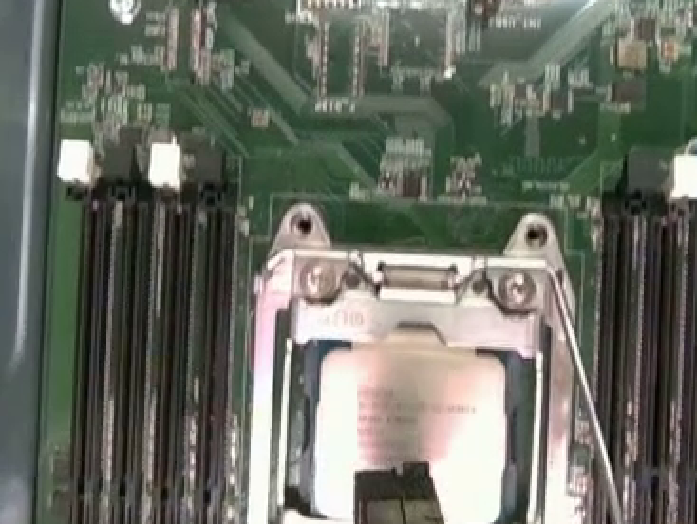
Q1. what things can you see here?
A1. green motherboard, cpu in a metal socket frame, dark memory slots, white clips, metal lever, black gripper tip

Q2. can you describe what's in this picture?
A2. a view of a green motherboard with a silver cpu held in a metal socket frame, rows of dark memory slots on both sides, and a black gripper tip at the bottom.

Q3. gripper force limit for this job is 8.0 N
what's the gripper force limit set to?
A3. 8.0 N

Q4. Quick one: depth of point (152, 517)?
A4. 18.6 cm

